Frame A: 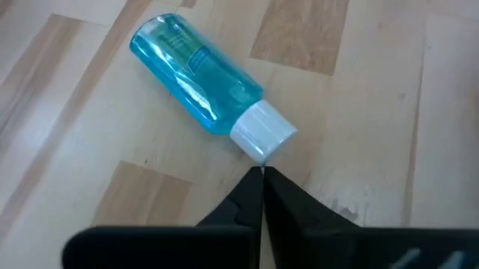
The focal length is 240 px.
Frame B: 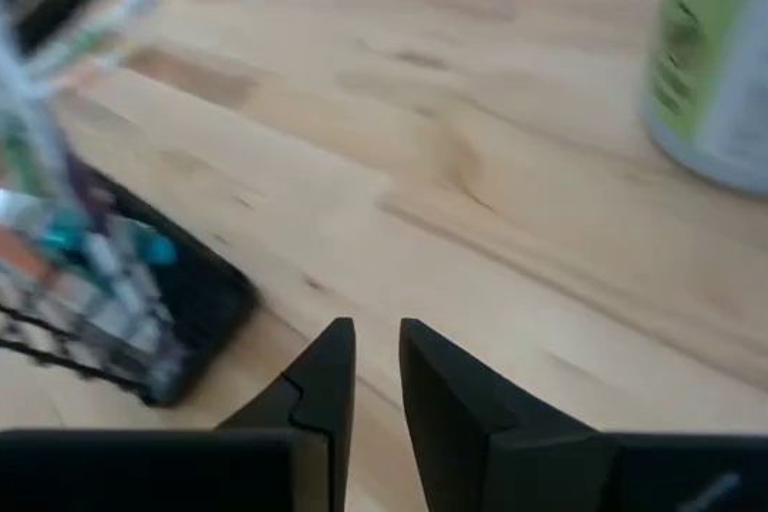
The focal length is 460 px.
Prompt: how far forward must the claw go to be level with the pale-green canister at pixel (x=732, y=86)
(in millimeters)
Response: 69

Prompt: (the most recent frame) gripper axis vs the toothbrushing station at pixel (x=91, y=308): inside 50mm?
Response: nope

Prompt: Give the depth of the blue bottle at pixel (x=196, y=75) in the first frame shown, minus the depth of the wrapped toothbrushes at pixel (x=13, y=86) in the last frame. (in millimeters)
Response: -57

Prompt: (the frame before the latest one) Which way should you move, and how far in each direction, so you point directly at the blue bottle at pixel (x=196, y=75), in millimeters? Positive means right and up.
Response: (-29, 43)

